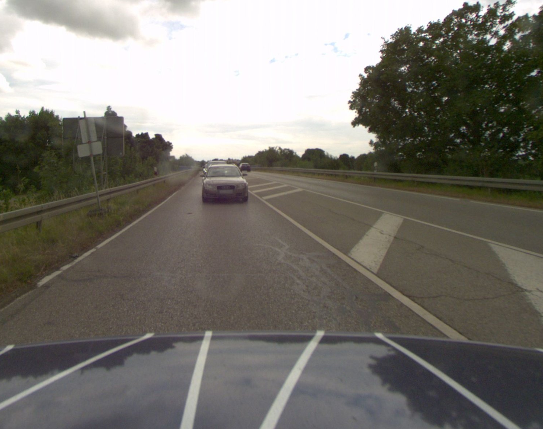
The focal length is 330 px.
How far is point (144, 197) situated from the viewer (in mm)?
13106

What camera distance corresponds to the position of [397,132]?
65.4ft

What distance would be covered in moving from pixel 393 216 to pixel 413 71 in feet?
40.5

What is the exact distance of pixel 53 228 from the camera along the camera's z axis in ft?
24.0

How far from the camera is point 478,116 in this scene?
21.0 metres

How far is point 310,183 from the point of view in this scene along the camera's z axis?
73.3 feet

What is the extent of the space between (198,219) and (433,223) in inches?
234

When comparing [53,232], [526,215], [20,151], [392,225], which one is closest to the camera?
[53,232]

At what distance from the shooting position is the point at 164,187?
17848 mm

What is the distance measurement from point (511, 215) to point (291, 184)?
1332cm

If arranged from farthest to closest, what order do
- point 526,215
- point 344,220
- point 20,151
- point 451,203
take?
point 20,151 → point 451,203 → point 526,215 → point 344,220

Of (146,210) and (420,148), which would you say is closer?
(146,210)

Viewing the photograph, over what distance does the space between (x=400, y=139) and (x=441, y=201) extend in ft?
28.7

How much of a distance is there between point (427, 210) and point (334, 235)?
15.7 ft

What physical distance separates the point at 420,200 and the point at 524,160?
922 centimetres

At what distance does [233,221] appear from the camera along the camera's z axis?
9118mm

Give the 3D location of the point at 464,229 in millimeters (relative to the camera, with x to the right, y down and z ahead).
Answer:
(4108, 258, 8405)

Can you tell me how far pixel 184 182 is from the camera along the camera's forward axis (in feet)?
80.3

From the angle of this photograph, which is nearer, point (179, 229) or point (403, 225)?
point (179, 229)

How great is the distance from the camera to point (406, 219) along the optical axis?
9466 mm

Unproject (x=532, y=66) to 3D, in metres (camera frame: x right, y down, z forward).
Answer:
(12.02, -7.11, 17.43)

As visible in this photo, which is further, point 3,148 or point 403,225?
point 3,148

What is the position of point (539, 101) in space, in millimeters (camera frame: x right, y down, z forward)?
(10920, -4841, 15711)
